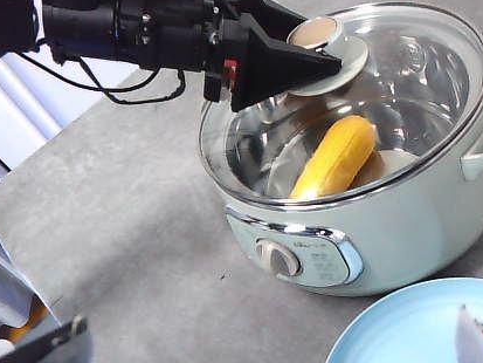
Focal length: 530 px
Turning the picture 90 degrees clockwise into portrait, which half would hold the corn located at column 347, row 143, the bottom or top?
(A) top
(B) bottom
(B) bottom
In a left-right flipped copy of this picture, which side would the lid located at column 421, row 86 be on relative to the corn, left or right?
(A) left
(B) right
(A) left
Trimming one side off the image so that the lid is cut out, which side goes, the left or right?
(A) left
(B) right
(B) right
